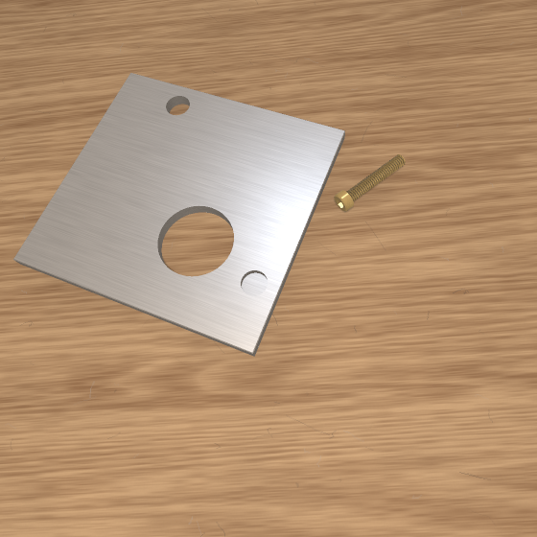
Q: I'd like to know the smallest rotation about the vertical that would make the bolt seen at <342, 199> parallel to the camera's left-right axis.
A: 37 degrees
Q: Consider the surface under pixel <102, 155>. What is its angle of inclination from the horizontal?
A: 0 degrees
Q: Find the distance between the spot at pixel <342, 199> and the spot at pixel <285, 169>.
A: 4 centimetres
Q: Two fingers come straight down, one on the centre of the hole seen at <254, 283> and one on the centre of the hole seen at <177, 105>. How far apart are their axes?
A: 14 centimetres
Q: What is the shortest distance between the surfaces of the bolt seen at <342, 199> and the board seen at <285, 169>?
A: 1 centimetre
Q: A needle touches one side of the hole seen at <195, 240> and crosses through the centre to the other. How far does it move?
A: 5 centimetres
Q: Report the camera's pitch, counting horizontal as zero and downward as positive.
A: 68 degrees
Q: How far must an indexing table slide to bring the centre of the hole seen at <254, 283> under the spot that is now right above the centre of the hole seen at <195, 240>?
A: 5 centimetres
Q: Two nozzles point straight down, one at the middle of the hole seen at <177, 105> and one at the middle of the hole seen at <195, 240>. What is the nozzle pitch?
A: 11 centimetres
